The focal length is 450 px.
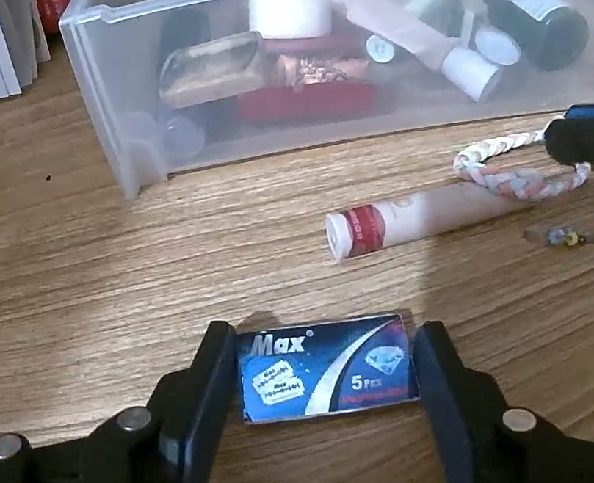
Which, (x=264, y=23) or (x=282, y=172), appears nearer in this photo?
(x=264, y=23)

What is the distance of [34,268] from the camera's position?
0.500 feet

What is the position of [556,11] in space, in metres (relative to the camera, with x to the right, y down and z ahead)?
(0.105, -0.094, 0.144)

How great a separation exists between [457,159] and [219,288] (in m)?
0.107

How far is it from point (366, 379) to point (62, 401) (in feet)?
0.304

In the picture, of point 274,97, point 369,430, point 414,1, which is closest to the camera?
point 369,430

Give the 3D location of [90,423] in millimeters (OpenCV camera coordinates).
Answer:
(-62, 55, 117)

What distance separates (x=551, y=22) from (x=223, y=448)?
197mm

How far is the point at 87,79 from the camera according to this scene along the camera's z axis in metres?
0.126

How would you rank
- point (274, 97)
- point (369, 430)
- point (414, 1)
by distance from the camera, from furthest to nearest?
point (274, 97), point (414, 1), point (369, 430)

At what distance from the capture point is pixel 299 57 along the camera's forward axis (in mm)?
145

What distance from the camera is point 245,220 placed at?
0.162 metres

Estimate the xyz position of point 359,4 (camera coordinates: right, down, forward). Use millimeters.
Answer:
(19, -77, 131)

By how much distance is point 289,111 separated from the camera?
0.165 metres

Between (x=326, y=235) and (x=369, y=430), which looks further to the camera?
(x=326, y=235)

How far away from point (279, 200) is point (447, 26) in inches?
3.58

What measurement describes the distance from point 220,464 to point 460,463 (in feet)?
0.214

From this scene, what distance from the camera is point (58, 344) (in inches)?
5.24

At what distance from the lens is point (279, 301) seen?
0.463 feet

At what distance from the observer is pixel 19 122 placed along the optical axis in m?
0.213

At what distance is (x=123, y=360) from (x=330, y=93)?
0.118 metres

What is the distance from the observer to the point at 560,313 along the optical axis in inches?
5.15

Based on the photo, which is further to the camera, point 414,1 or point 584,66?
point 584,66
